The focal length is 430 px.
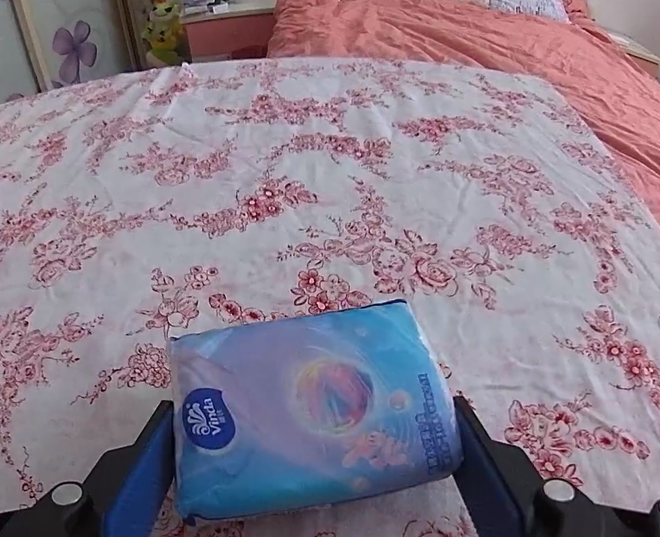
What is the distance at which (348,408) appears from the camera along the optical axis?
0.327ft

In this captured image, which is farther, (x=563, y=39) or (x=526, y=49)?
(x=563, y=39)

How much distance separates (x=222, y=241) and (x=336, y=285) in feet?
0.18

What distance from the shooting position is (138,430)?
0.400ft

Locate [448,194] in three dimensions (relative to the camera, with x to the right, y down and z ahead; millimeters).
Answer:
(58, -37, 205)

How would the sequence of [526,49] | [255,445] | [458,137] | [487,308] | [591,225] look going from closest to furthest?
[255,445], [487,308], [591,225], [458,137], [526,49]

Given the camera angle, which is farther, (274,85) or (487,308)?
(274,85)

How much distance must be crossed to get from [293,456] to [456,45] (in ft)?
4.45

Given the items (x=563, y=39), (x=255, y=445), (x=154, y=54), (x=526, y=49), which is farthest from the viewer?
(x=154, y=54)

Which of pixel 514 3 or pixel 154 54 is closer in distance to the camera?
pixel 514 3

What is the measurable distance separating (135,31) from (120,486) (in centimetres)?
242.8

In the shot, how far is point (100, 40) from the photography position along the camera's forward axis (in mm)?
1607

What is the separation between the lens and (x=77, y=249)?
18.0cm

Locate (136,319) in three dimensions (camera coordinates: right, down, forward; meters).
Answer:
(-0.074, 0.019, 0.153)

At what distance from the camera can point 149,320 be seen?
153 mm

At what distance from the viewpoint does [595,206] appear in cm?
20.4

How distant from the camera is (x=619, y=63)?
1.27 metres

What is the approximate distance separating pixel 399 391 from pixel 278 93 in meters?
0.24

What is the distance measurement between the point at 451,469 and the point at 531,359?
65 millimetres

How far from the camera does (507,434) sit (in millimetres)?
122

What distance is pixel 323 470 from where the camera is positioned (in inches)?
3.58

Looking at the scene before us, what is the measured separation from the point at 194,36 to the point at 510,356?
6.322ft

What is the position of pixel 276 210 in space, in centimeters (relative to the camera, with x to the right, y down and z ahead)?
(-2.4, -2.7, 19.5)
